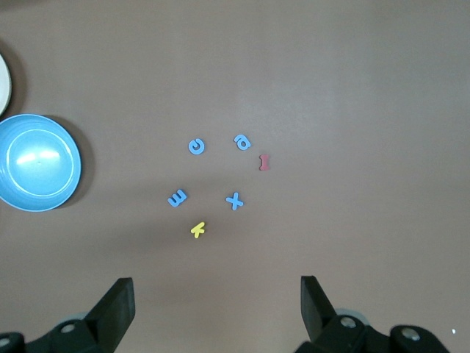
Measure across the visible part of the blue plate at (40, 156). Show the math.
Physical size ≈ 19.5 cm
Edges: (40, 115), (40, 211)
Size in the image = 211 - 115 = 96 px
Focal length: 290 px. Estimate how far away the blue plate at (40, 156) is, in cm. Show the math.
Depth = focal length * physical size / size in the image = 290 * 19.5 / 96 = 58.9 cm
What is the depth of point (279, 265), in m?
0.620
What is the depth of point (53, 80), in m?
0.576
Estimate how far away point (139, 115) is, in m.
0.583
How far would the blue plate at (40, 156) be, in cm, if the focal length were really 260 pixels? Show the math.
Depth = focal length * physical size / size in the image = 260 * 19.5 / 96 = 52.8 cm
